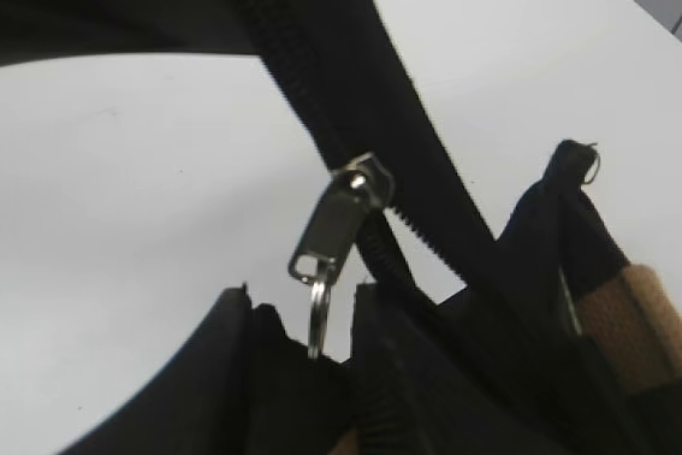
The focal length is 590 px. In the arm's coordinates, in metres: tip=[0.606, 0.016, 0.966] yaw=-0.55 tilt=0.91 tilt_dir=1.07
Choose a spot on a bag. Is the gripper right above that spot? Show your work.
Bag: at (522, 399)
Where the gripper would land: (307, 349)
Gap right in the picture ≈ 0.045 m
Gap up in the picture ≈ -0.011 m
Picture right, in the arm's axes = (cos(yaw), sin(yaw)) = (cos(-0.55), sin(-0.55)) = (0.853, -0.523)
Picture up, in the arm's axes = (-sin(yaw), cos(yaw)) = (0.523, 0.853)
Move = gap right × picture right + gap up × picture up = 0.045 × (0.853, -0.523) + (-0.011) × (0.523, 0.853) = (0.033, -0.033) m
Goal = tip + move = (0.606, 0.016) + (0.033, -0.033) = (0.639, -0.017) m
Length of the move = √(0.033² + (-0.033)²) = 0.047 m
Lined up (within 0.02 m)? 0.047 ≥ 0.02, so no
